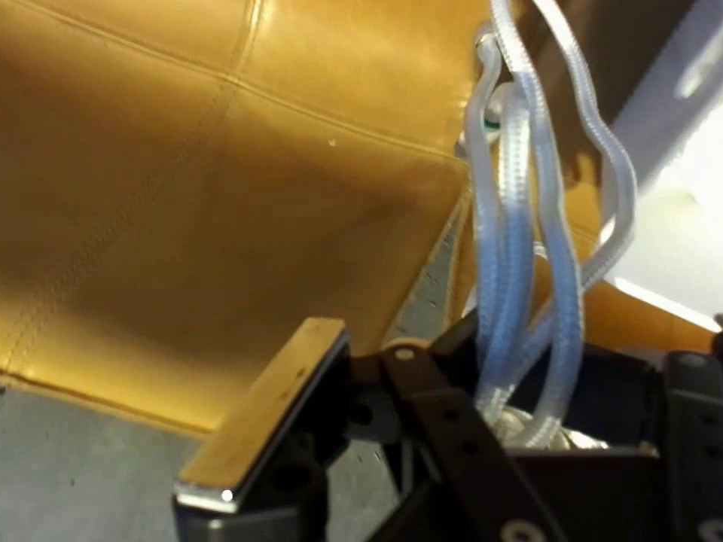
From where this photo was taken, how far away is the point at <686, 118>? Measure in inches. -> 10.0 inches.
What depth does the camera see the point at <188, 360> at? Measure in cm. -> 29.6 centimetres.
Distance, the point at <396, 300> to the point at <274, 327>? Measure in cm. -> 7.6 centimetres.
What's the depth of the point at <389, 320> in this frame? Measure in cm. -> 32.9 centimetres.
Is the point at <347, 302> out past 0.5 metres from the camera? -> No.
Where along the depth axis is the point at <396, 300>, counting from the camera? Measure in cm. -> 33.9 centimetres.
